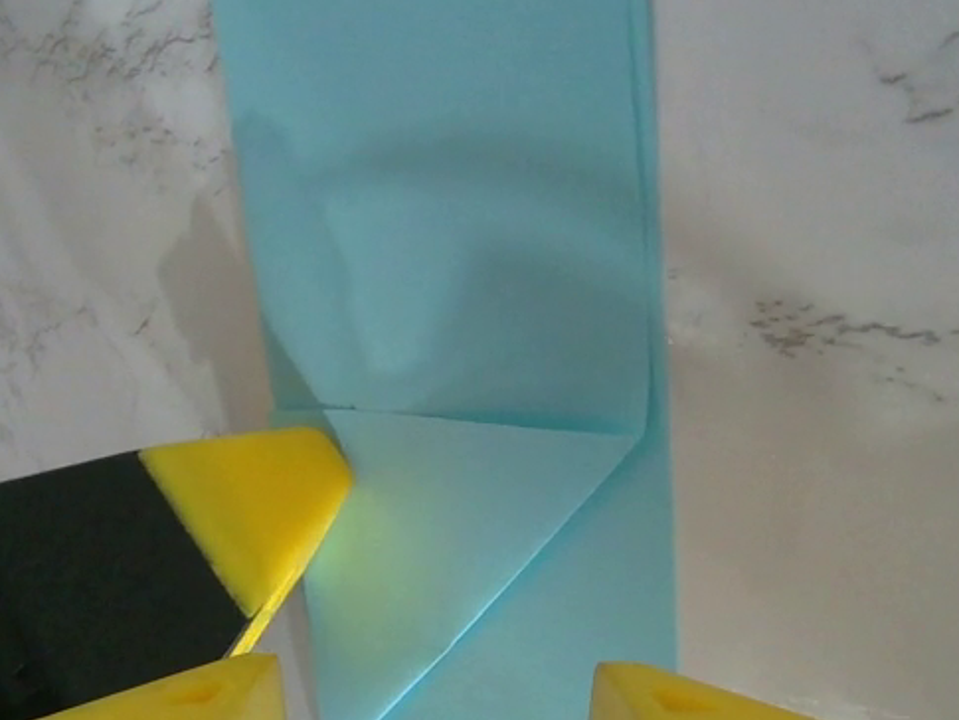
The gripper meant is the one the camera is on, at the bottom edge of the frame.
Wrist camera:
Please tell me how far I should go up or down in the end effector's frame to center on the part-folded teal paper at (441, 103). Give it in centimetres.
It's 6.2 cm up in the gripper's frame.
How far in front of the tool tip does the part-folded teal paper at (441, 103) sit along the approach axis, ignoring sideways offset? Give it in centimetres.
Around 6.5 cm forward.
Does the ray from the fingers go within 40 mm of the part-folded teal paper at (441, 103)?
No
